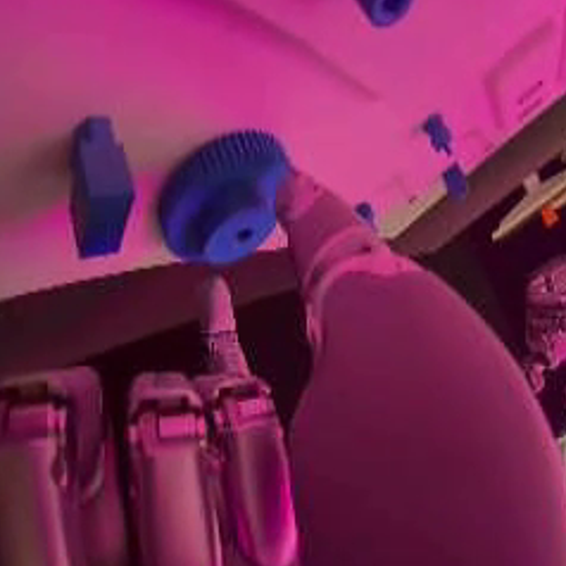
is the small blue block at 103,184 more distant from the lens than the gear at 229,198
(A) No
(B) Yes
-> A
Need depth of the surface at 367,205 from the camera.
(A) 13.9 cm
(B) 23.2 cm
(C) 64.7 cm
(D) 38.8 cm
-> B
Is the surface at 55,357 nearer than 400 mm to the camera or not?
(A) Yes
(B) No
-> A
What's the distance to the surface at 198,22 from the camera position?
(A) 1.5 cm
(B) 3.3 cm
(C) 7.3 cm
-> C
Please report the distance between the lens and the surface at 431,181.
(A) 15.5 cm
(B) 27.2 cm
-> B
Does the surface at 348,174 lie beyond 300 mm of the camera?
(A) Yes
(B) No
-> B
